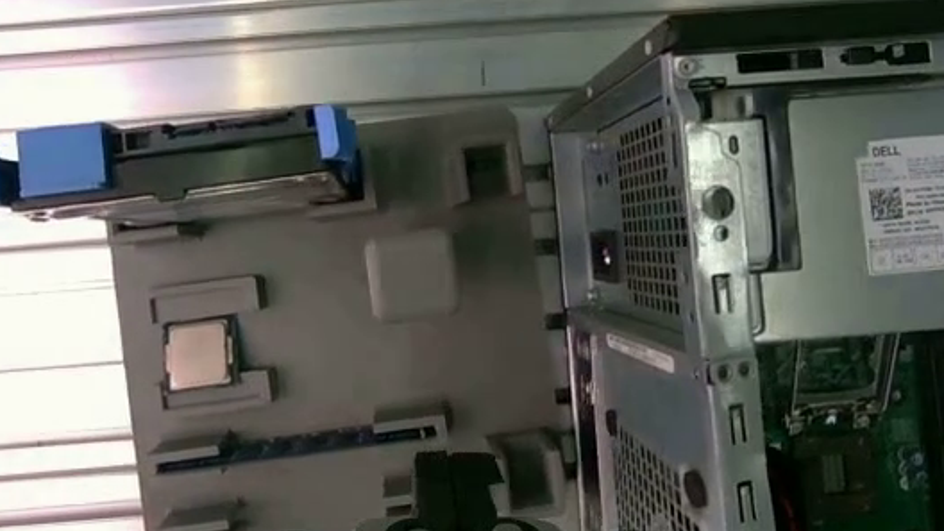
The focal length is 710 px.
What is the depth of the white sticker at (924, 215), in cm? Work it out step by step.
Actual size ≈ 4.1 cm
Endpoints: (917, 139), (929, 269)
Size in pixels = √((929 - 917)² + (269 - 139)²) = 131 px
Depth = focal length · actual size / size in pixels = 710 · 4.1 / 131 = 22.2 cm
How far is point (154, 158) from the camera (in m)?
0.221
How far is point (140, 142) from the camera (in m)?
0.222
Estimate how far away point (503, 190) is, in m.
0.352
